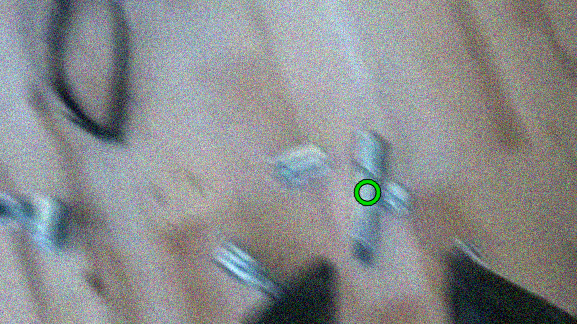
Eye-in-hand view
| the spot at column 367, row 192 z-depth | 22 centimetres |
